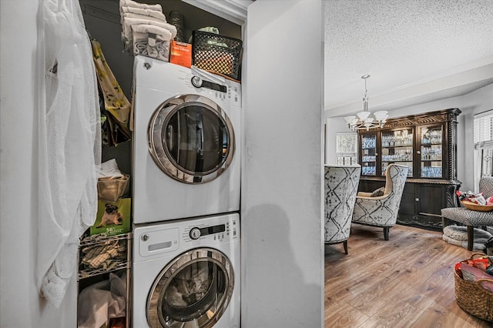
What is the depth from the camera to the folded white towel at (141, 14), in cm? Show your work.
Edge pixels: (122, 10), (164, 17)
True span across the view ≈ 22.9 cm
Span in the image = √((164 - 122)² + (17 - 10)²) = 43 px
Focal length ≈ 210 px
Distance = focal length · true span / span in the image = 210 · 22.9 / 43 = 111.8 cm
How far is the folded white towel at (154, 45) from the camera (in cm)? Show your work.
Edge pixels: (132, 39), (172, 39)
True span across the view ≈ 20.3 cm
Span in the image = 172 - 132 = 40 px
Distance = focal length · true span / span in the image = 210 · 20.3 / 40 = 106.6 cm
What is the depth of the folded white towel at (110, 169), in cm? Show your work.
Edge pixels: (98, 174), (122, 174)
True span across the view ≈ 12.2 cm
Span in the image = 122 - 98 = 24 px
Distance = focal length · true span / span in the image = 210 · 12.2 / 24 = 106.8 cm
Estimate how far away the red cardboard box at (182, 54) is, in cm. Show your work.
Edge pixels: (180, 42), (180, 65)
True span across the view ≈ 13.0 cm
Span in the image = 65 - 42 = 23 px
Distance = focal length · true span / span in the image = 210 · 13.0 / 23 = 118.7 cm
